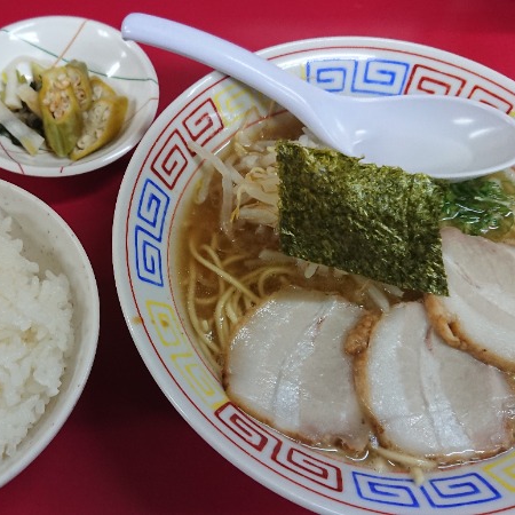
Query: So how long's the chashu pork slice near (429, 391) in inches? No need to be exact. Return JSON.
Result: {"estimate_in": 3}
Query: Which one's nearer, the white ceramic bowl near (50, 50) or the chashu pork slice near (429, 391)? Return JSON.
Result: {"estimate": "chashu pork slice"}
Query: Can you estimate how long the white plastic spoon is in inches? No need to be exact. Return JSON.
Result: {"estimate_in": 7}
